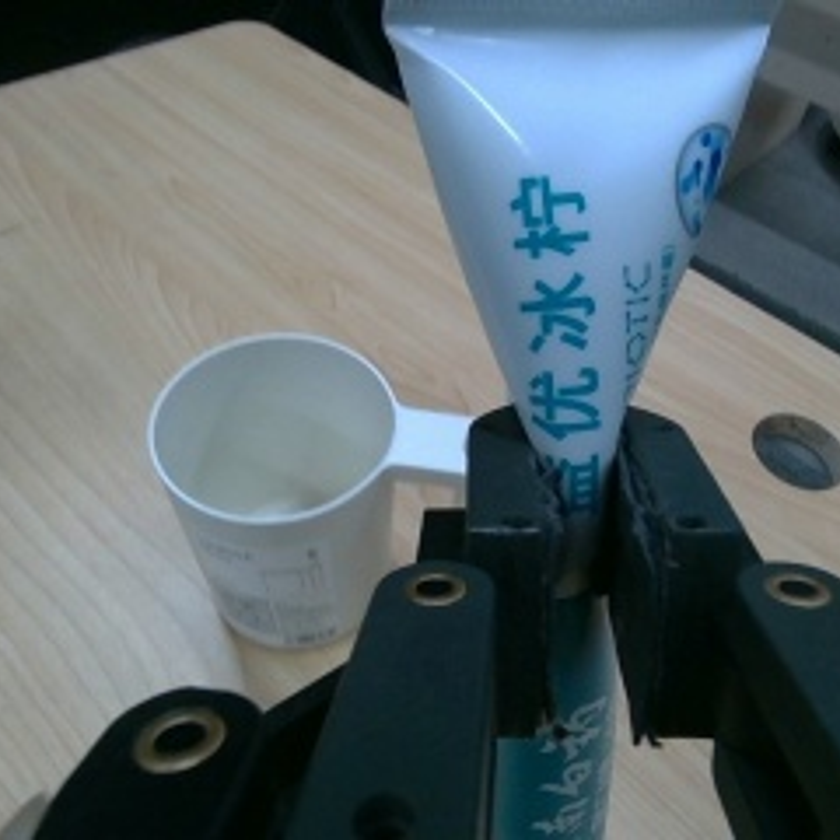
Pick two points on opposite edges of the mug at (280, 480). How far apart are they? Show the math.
Real size ≈ 8.5 cm
Edges: (207, 576), (369, 365)
Size in the image = √((369 - 207)² + (576 - 365)²) = 266 px
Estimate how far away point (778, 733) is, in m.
0.060
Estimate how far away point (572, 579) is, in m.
0.094
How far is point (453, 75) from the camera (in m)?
0.071
